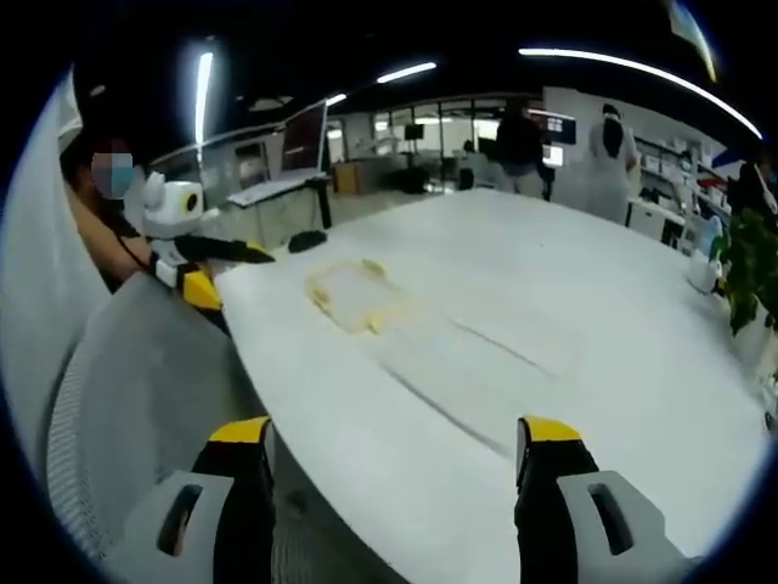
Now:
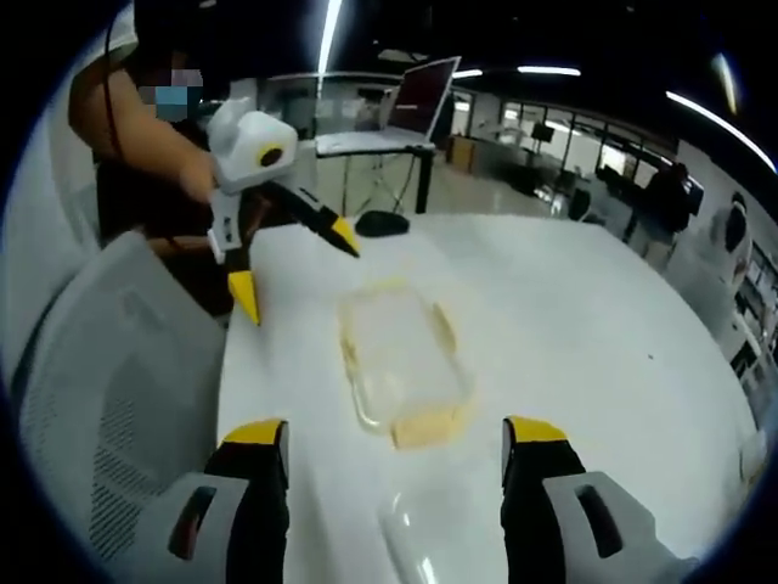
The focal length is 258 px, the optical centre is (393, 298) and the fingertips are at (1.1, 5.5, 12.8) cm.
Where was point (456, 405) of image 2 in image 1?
[400, 303]
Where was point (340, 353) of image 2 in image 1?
[314, 304]
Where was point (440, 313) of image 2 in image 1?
[369, 263]
